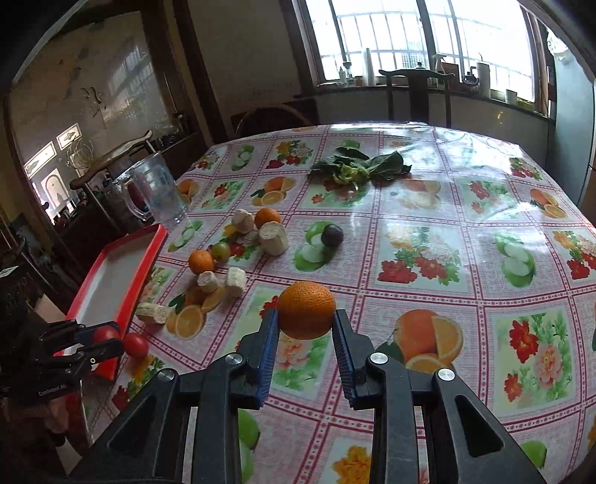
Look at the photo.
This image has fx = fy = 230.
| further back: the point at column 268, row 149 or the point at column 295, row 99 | The point at column 295, row 99. |
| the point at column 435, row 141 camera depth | 0.38 meters. |
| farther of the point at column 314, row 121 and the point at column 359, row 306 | The point at column 314, row 121. |
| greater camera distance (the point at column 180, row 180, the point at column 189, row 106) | The point at column 189, row 106. |
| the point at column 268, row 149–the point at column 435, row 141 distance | 0.37 meters. |
